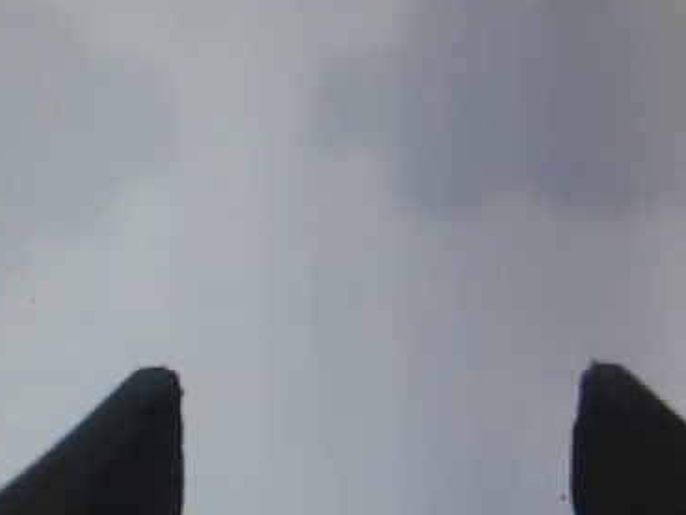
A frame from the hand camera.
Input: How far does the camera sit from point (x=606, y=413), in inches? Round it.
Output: From where the picture was taken, point (x=606, y=413) is about 4 in away.
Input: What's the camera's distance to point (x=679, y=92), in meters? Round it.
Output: The range from the camera to point (x=679, y=92) is 0.26 m.
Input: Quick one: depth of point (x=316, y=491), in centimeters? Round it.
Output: From where the picture was taken, point (x=316, y=491) is about 26 cm away.
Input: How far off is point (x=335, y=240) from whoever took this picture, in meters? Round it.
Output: In camera coordinates, point (x=335, y=240) has a depth of 0.26 m.
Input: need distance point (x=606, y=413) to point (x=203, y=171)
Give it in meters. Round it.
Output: The real-world distance between point (x=606, y=413) and point (x=203, y=171) is approximately 0.17 m.
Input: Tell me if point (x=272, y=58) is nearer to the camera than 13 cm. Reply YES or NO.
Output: NO
